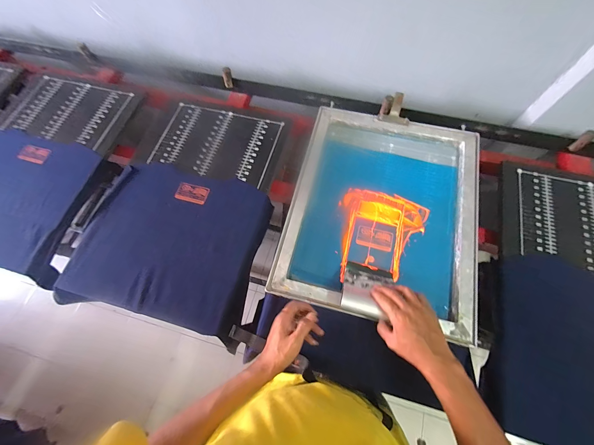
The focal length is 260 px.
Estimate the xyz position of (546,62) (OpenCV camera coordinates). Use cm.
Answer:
(58.3, -37.4, 59.8)

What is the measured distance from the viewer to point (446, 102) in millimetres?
771

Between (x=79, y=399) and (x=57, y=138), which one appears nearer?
(x=57, y=138)

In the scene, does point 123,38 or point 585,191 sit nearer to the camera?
point 585,191

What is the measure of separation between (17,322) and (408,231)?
2.150m

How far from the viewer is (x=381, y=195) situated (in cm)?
62.9

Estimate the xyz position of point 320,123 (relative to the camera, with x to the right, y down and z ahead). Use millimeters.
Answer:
(62, -266, 686)

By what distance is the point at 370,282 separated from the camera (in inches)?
20.23

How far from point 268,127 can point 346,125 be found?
21.7 cm

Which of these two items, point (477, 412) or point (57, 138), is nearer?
point (477, 412)

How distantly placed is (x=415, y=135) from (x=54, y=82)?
3.611 ft

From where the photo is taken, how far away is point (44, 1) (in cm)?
79.4

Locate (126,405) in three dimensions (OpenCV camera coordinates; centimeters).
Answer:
(-91.1, 97.5, 136.5)

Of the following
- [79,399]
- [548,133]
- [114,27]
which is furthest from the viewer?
[79,399]

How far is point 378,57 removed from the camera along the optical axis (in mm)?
776

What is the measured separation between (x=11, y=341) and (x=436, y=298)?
6.897 feet

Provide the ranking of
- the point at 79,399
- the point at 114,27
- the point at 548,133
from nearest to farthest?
the point at 548,133 < the point at 114,27 < the point at 79,399

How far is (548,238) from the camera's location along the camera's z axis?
1.873ft

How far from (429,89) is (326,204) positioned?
0.511m

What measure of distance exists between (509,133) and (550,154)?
169 millimetres

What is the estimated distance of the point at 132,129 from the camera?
0.737 metres

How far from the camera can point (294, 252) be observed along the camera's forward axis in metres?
0.583

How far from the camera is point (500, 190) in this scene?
0.629 m
